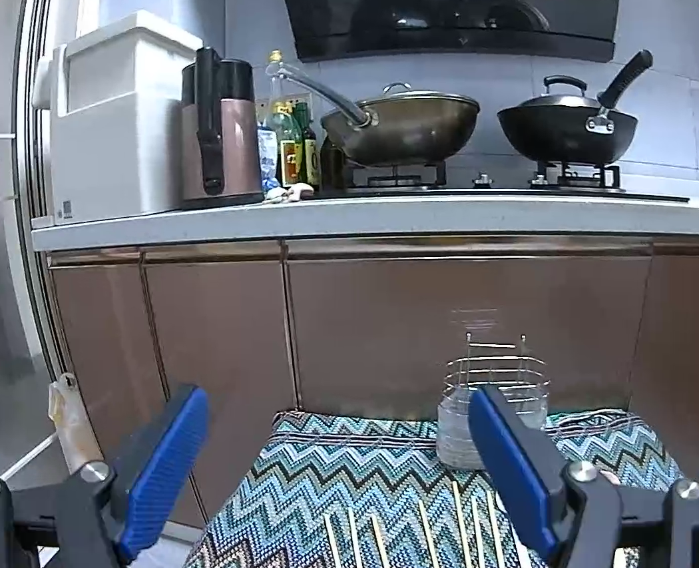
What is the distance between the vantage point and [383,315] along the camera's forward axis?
0.586 m

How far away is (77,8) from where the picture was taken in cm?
69.4

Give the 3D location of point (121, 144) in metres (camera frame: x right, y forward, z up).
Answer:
(-0.383, 0.583, 0.235)

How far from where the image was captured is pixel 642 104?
0.904 m

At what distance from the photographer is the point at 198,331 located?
2.114ft

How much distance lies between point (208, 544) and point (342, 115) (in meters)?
0.693

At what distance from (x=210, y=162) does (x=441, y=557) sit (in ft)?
2.060

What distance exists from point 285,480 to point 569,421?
43.8 cm

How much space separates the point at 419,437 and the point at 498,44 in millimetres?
956

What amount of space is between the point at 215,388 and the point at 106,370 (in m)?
0.259

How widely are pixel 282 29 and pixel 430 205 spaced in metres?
0.860

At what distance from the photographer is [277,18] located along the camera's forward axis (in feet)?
3.316

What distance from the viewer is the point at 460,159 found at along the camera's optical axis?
1051 millimetres

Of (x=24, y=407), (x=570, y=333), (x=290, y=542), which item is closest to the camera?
(x=290, y=542)

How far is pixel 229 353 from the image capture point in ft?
2.119

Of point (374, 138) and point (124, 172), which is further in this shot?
point (374, 138)

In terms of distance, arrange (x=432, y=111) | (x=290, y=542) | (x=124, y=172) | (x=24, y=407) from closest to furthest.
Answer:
(x=290, y=542), (x=124, y=172), (x=432, y=111), (x=24, y=407)

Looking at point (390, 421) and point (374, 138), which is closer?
point (390, 421)

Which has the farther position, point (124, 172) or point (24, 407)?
point (24, 407)

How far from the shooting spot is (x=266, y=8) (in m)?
1.006

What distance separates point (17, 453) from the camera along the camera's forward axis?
735 millimetres

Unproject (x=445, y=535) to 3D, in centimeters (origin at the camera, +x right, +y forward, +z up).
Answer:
(10.8, 38.3, -27.8)

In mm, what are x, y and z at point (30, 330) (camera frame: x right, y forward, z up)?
(-849, 841, -129)
